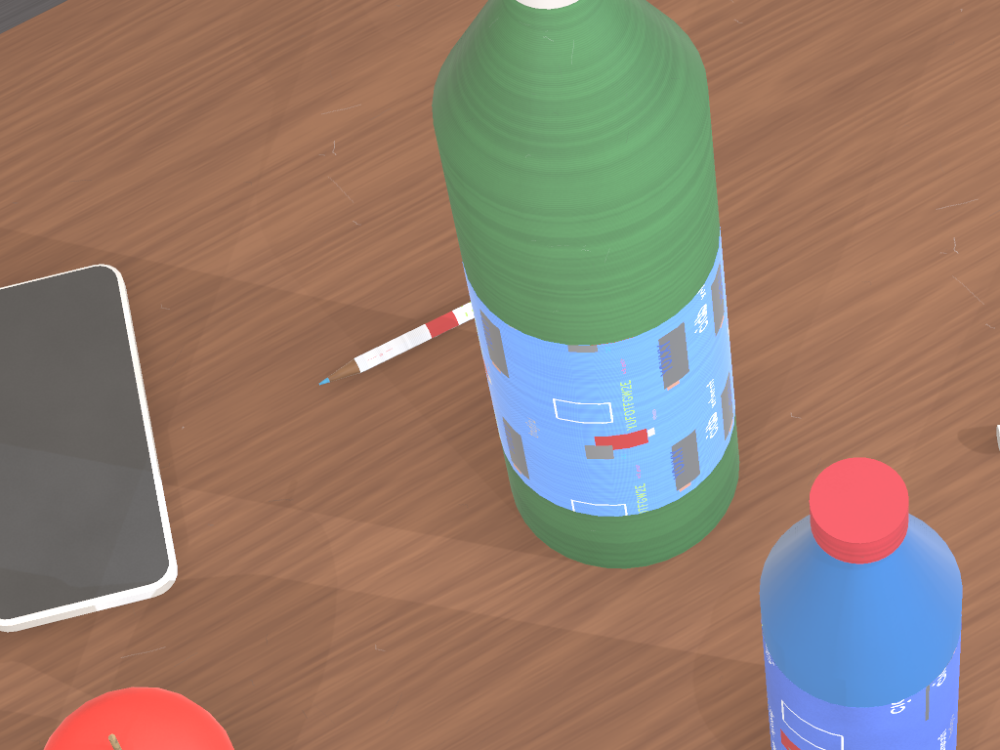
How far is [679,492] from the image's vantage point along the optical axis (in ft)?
3.577

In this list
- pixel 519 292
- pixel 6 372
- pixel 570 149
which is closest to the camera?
pixel 570 149

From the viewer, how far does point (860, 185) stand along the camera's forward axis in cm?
120.7

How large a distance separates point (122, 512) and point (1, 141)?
0.200 metres

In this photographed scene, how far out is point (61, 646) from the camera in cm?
113.5

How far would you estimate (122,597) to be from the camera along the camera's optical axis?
113.6 cm

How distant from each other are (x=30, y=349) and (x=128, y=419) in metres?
0.055

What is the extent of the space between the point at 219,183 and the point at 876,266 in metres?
0.273

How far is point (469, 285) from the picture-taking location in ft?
3.340

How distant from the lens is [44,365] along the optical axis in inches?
47.02

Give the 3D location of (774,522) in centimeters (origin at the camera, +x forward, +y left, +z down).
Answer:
(113.0, -10.3, 5.6)

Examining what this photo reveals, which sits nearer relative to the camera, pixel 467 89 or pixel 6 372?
pixel 467 89

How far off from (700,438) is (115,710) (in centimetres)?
22.7

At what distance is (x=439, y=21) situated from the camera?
1276mm

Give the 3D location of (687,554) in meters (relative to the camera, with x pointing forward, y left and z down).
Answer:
(1.127, -0.070, 0.067)

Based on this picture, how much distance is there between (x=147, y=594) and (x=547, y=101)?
31.6cm

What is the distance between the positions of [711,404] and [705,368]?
2.6 cm

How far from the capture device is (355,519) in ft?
3.775

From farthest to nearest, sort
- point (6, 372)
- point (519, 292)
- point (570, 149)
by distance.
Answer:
point (6, 372)
point (519, 292)
point (570, 149)

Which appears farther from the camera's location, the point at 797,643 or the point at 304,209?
the point at 304,209

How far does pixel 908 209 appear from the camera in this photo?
1.199m

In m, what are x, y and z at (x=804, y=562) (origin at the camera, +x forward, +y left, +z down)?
(0.937, -0.095, 0.058)

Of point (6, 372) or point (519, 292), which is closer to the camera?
point (519, 292)
